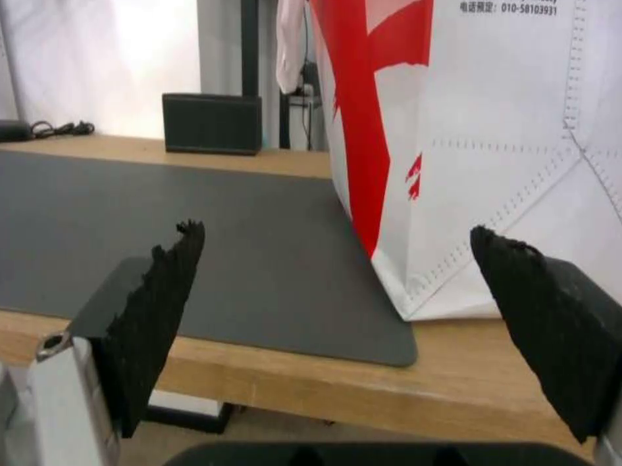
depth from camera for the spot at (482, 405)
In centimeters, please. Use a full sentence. The z-distance from the camera to the spot at (482, 405) is 17.0 cm.
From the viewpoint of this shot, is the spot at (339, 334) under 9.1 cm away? No
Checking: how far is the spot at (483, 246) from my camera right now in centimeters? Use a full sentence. In this image, the depth of the spot at (483, 246) is roughly 11.5 cm.
